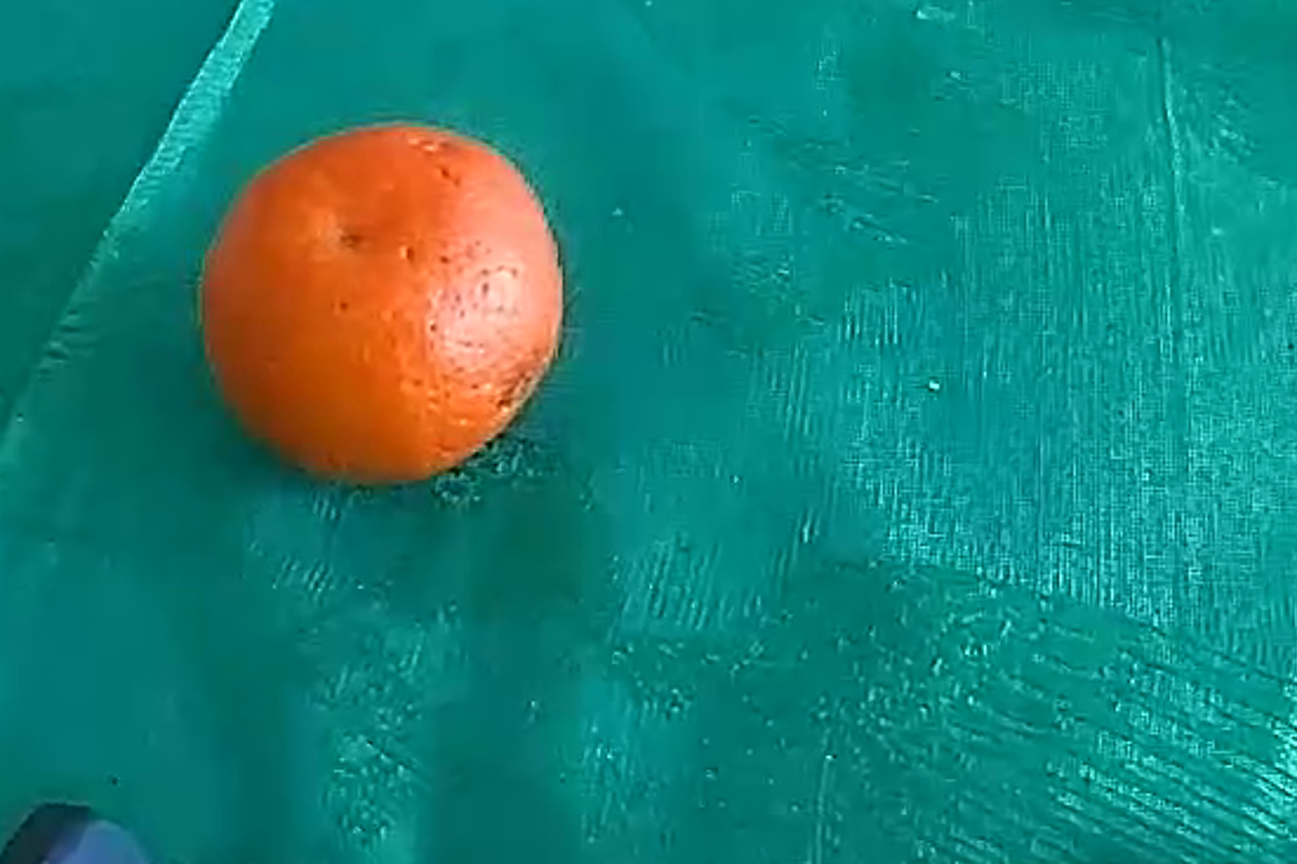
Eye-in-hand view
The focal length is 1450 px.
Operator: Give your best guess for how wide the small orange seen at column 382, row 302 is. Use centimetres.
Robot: Just about 3 centimetres.
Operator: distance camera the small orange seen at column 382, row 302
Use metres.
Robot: The camera is 0.12 metres from the small orange seen at column 382, row 302.
